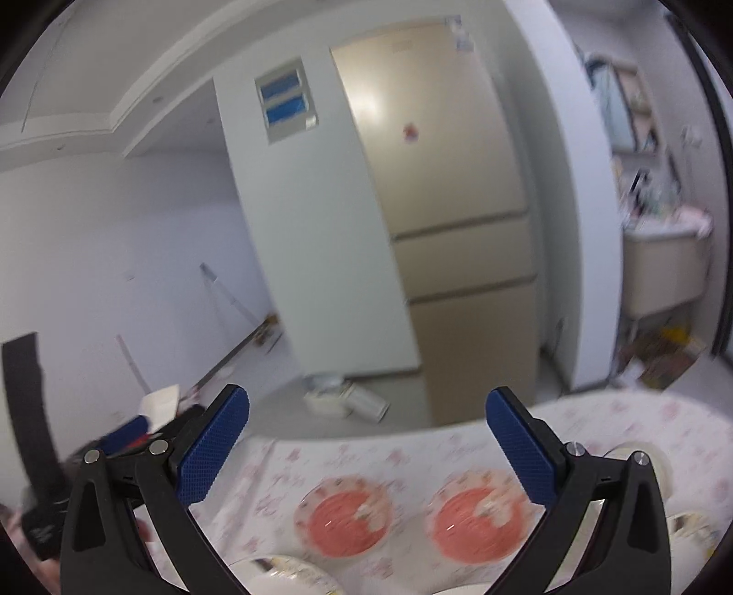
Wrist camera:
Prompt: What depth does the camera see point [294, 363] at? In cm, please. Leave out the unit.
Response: 239.5

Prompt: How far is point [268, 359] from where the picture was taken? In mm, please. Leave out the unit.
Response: 2593

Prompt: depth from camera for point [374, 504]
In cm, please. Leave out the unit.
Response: 28.3

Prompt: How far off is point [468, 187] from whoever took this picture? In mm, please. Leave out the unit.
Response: 841

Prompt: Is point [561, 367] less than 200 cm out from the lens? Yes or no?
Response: yes

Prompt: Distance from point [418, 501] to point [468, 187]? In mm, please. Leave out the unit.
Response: 894

